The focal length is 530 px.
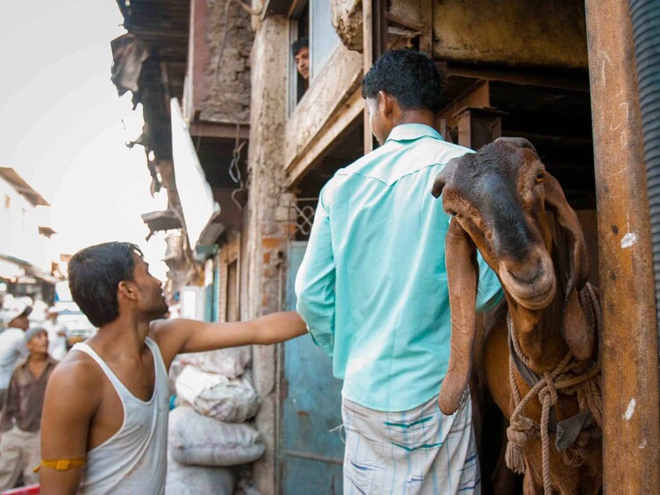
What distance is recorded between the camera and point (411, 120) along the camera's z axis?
188 centimetres

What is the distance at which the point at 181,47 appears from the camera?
33.4 ft

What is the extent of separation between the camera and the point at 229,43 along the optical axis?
7410 millimetres

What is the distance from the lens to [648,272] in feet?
3.42

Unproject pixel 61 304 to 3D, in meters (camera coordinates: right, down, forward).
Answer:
(-13.40, 2.85, 26.86)

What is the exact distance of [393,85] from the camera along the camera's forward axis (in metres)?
1.89

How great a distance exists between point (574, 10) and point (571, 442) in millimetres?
2831

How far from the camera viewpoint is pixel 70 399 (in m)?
1.90

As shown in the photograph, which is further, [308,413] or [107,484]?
[308,413]

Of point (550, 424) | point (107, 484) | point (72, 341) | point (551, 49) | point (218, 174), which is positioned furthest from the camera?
point (72, 341)

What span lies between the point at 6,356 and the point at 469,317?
22.8ft

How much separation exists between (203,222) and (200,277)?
486 inches

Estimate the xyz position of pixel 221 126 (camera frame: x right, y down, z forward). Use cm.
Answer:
(-147, -164, 720)

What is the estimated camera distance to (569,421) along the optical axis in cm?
135

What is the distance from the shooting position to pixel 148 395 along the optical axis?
2.21 m

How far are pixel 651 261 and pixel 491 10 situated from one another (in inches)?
97.5

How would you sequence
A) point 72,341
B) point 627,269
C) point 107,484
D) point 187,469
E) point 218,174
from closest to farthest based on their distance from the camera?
point 627,269 → point 107,484 → point 187,469 → point 218,174 → point 72,341

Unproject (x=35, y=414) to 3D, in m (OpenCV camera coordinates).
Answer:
(-3.10, 1.76, 5.66)

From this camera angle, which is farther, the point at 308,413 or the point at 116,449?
the point at 308,413

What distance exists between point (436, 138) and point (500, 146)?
2.07ft

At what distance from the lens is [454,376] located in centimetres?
131

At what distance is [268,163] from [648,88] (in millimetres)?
5461

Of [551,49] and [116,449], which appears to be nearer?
[116,449]
